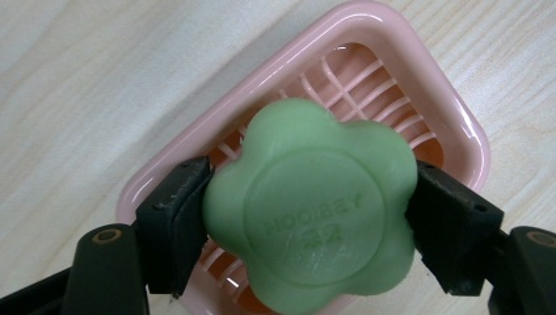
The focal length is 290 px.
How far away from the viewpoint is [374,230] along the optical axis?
0.076m

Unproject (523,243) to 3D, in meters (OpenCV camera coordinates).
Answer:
(0.052, 0.018, 0.060)

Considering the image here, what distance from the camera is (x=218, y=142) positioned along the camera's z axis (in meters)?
0.088

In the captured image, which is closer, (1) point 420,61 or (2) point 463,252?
(2) point 463,252

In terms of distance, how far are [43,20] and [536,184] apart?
234 millimetres

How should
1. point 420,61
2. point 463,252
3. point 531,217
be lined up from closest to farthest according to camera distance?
point 463,252 → point 420,61 → point 531,217

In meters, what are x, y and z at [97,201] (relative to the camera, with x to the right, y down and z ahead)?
(-0.080, 0.019, 0.125)

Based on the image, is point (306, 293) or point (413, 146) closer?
point (306, 293)

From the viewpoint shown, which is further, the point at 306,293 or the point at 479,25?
the point at 479,25

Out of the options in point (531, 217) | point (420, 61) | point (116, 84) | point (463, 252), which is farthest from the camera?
point (531, 217)

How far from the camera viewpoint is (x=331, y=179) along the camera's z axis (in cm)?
7.3

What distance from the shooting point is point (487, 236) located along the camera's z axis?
67 mm

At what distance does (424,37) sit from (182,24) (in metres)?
0.105

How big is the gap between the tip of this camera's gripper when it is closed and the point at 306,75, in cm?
4.0

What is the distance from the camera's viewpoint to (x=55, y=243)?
126 mm

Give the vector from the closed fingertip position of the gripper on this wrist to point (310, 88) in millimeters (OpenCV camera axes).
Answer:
(3, -35, 2)

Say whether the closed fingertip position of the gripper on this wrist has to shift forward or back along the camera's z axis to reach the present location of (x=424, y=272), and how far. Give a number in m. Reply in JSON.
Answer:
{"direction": "forward", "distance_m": 0.026}

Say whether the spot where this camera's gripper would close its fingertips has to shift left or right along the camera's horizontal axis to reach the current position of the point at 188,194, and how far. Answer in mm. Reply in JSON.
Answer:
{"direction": "left", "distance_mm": 33}

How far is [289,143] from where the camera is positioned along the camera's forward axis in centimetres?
7.3

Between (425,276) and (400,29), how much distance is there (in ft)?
0.380

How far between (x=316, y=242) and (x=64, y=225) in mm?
116

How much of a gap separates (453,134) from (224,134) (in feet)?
0.271

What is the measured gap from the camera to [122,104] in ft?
0.396

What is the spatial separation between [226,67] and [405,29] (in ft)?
0.231

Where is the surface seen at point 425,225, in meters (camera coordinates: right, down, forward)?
(0.042, 0.019, 0.080)

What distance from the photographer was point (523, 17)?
128 millimetres

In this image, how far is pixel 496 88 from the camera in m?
0.131
